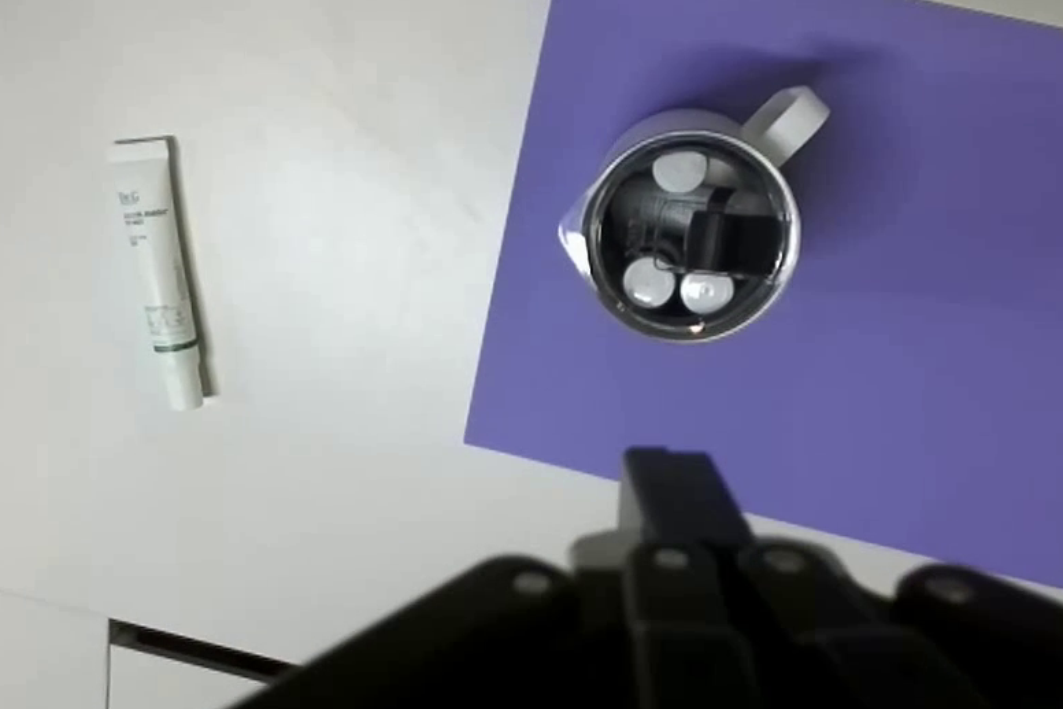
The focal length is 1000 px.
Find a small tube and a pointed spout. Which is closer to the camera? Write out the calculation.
Small tube: at (159, 263), depth ≈ 52.6 cm
Pointed spout: at (577, 235), depth ≈ 40.0 cm
Comparison: 40.0 < 52.6
Answer: pointed spout
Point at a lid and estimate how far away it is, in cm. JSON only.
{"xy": [693, 235], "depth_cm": 39.9}
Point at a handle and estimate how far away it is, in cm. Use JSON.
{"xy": [789, 124], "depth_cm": 38.9}
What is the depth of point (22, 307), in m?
0.567
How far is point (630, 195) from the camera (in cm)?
40.7
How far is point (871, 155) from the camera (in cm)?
46.6
